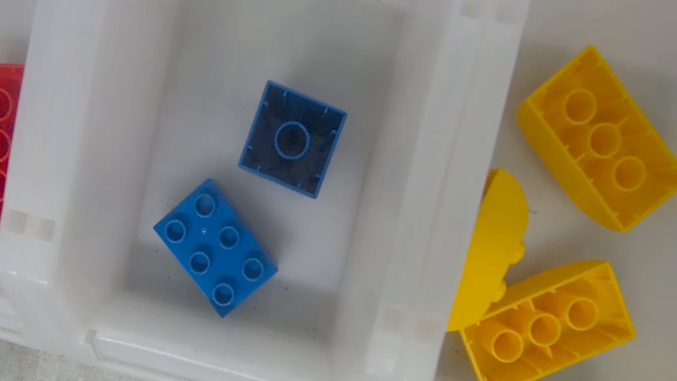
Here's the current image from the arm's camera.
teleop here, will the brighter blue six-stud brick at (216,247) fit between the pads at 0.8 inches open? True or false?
false
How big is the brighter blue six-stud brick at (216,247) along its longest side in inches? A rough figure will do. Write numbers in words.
two inches
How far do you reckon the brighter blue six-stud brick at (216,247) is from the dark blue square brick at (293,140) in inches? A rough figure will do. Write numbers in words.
two inches
